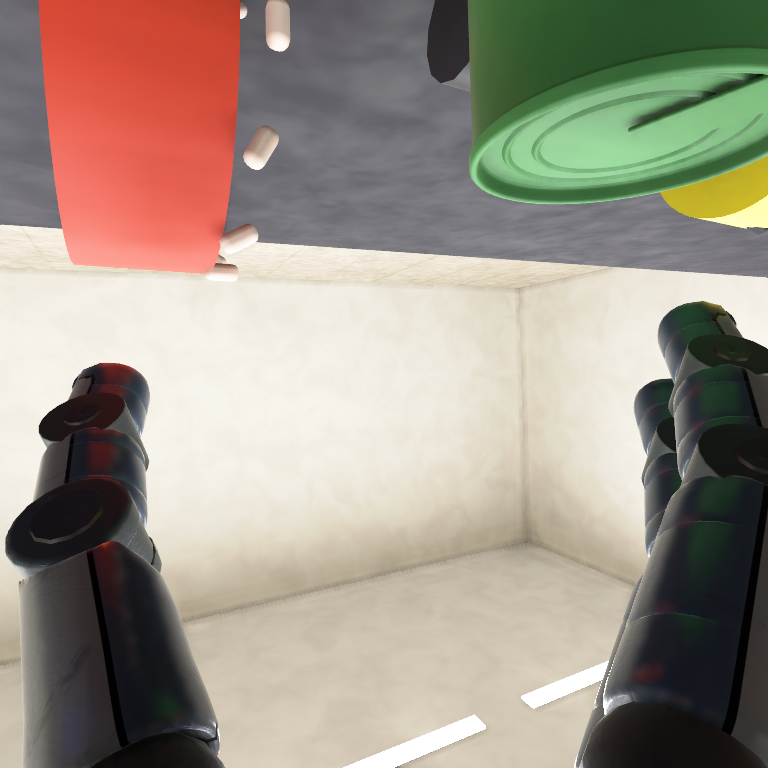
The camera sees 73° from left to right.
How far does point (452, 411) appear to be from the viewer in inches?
245.88

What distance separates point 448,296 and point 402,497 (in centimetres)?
243.1

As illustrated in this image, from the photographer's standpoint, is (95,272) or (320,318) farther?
(320,318)

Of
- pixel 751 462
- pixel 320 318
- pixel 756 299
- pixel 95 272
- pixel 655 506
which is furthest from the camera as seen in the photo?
pixel 320 318

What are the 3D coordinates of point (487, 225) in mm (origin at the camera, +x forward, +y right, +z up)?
(504, 101, 154)

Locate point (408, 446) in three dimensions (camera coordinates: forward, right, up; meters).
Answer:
(5.986, 0.283, -0.723)

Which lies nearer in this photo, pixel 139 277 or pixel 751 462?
pixel 751 462

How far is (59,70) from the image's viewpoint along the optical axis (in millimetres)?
100

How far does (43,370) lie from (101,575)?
5209mm

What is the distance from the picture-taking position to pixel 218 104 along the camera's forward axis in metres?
0.112

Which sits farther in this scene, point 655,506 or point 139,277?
point 139,277

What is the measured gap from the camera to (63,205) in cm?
11.6

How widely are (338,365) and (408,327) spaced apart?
96.9 centimetres

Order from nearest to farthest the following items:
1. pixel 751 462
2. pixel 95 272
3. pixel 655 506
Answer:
pixel 751 462 < pixel 655 506 < pixel 95 272

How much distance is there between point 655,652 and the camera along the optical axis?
0.161ft

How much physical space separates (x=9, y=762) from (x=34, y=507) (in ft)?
14.814

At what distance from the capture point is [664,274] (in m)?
4.857

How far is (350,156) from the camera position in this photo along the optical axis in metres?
0.326

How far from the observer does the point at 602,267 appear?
17.687ft

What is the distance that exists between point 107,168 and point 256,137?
33mm

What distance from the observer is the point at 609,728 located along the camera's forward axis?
4.6 cm

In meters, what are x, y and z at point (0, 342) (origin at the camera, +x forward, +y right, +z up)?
(4.280, -3.170, 0.343)

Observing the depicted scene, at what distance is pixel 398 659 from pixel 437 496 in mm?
2245
